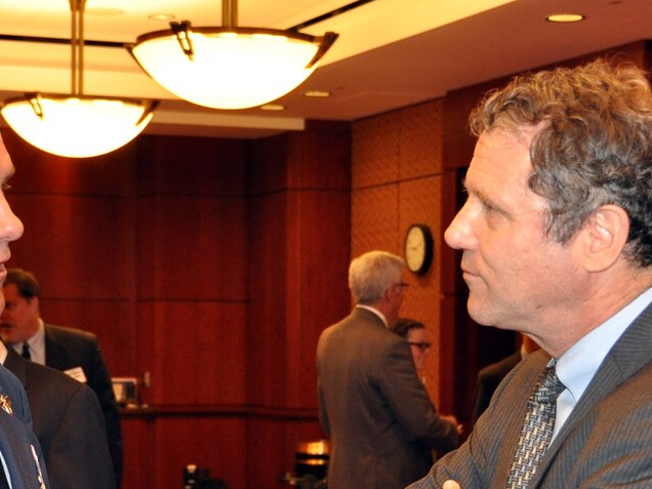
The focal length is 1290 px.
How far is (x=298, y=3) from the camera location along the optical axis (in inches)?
313

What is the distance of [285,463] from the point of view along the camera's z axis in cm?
1078

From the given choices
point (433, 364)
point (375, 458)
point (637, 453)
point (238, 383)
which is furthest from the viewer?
point (238, 383)

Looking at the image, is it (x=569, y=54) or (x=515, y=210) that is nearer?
(x=515, y=210)

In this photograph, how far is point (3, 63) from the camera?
9035 millimetres

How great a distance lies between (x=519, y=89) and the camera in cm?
194

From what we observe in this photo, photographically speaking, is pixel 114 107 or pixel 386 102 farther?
pixel 386 102

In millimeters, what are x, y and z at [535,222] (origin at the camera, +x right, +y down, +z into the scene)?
(305, -31, 1909)

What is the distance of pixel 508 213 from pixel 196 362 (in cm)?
950

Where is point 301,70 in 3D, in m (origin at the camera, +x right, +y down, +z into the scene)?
(-0.10, -0.75, 5.60)

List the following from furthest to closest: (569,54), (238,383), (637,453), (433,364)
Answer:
1. (238,383)
2. (433,364)
3. (569,54)
4. (637,453)

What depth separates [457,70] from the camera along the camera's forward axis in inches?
327

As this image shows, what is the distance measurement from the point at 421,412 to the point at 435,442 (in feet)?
0.60

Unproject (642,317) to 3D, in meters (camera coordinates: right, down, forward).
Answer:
(0.45, 0.10, 1.88)

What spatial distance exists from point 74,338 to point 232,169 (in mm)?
5461

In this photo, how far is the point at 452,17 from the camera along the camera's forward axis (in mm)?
6852

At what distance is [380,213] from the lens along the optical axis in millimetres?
10406

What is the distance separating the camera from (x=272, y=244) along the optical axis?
36.4 ft

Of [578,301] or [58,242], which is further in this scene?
[58,242]

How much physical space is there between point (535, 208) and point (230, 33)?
3613 mm

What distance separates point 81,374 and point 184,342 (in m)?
5.46

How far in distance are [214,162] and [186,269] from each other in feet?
3.22

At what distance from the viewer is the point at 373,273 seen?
6.17 metres
